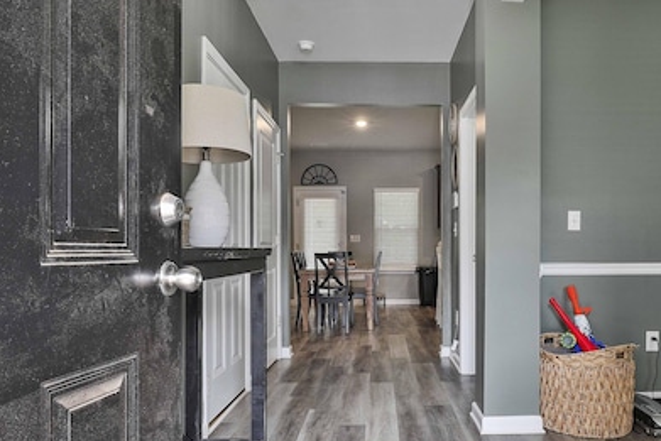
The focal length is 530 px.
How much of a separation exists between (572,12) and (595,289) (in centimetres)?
159

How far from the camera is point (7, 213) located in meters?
0.63

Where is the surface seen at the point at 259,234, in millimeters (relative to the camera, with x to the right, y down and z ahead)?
(-483, 104, 3823)

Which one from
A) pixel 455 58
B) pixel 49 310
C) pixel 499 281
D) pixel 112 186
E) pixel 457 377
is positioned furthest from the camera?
pixel 455 58

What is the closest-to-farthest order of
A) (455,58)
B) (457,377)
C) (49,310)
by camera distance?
1. (49,310)
2. (457,377)
3. (455,58)

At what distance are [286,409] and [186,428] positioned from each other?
2.51 ft

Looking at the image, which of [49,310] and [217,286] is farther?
[217,286]

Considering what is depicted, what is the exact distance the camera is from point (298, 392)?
3.37 metres

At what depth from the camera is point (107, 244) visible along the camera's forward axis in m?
0.79

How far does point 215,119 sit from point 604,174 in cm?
214

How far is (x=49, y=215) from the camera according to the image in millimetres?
696

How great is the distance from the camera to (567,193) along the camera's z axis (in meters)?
2.89

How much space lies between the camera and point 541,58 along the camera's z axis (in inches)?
115

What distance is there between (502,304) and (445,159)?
219 centimetres

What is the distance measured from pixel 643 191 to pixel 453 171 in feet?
5.40

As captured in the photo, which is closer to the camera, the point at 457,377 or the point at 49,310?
the point at 49,310

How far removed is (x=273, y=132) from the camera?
14.6 ft

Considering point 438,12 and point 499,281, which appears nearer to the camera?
point 499,281

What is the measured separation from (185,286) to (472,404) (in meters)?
2.37

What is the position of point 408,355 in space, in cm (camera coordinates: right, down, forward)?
(68, 117, 444)

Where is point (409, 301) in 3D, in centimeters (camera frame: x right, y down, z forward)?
(134, 135, 860)

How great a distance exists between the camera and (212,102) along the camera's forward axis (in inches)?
81.9

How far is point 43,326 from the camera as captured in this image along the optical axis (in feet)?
2.20
